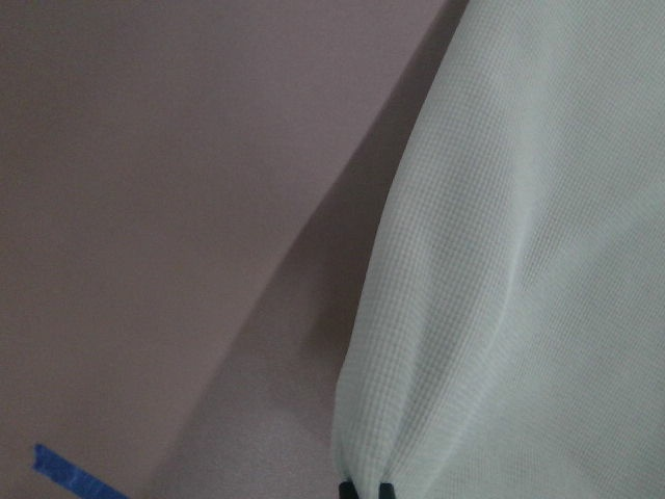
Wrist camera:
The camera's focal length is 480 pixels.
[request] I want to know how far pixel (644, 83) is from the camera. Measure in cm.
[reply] 23.1
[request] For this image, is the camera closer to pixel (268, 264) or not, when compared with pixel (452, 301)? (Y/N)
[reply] N
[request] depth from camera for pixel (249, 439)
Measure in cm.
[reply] 21.0
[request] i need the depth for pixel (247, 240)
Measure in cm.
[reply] 20.8
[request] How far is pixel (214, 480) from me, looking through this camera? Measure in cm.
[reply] 20.8
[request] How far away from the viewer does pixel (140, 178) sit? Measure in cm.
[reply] 20.1
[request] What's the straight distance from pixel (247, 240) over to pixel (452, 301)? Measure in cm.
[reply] 9.1
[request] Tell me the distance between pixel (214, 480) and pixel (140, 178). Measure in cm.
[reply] 13.2
